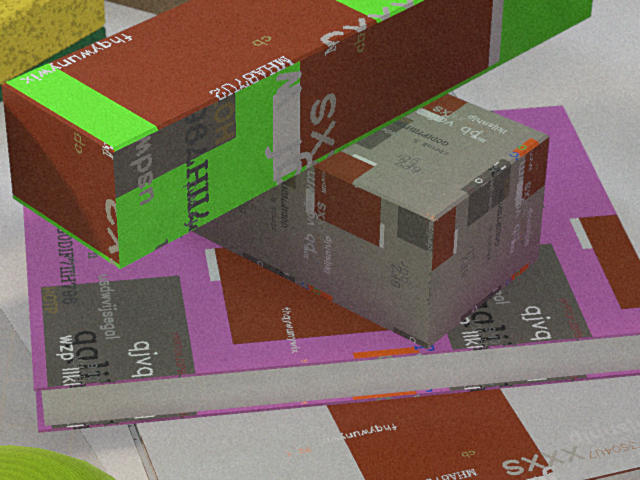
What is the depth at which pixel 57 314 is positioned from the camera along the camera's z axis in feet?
1.811

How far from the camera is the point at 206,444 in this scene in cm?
53.1

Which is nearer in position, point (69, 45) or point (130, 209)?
point (130, 209)

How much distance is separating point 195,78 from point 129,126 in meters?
0.028

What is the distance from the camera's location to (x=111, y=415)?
1.761 feet

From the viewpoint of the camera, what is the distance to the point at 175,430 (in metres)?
0.536

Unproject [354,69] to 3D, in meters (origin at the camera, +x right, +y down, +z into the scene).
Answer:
(0.009, -0.047, 0.528)

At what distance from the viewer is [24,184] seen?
0.510 meters

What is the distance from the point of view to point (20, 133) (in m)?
0.501

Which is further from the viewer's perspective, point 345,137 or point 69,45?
point 69,45

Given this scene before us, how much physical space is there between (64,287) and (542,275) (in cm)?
14.1

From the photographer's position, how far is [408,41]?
1.772 ft

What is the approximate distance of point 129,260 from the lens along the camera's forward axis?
49.4 cm

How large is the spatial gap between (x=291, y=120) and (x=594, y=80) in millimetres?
227

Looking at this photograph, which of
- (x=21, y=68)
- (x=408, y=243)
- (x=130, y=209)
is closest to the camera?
(x=130, y=209)

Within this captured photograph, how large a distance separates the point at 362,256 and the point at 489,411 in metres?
0.057

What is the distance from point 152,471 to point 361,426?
5.9 centimetres

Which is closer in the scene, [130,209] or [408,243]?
[130,209]

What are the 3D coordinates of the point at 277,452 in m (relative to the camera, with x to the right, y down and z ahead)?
(-0.012, 0.058, 0.529)

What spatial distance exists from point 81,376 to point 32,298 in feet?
0.129

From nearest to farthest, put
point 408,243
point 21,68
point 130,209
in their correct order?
1. point 130,209
2. point 408,243
3. point 21,68

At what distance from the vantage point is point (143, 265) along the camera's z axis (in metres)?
0.572

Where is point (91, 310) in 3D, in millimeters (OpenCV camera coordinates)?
(-66, 20, 554)
